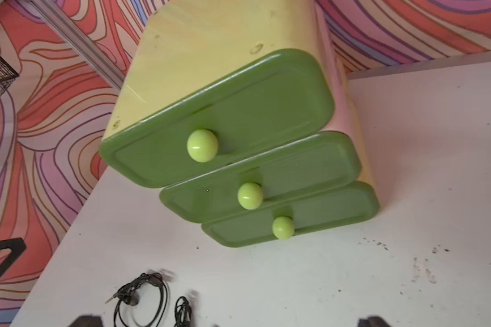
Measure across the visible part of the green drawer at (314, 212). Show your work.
Actual size ≈ 19.9 cm
Edge pixels: (216, 240), (376, 196)
Size in pixels = √((376 - 216)² + (240 - 196)²) = 166 px
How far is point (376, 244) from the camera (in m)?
0.31
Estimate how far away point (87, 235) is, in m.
0.64
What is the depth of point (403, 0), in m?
0.37
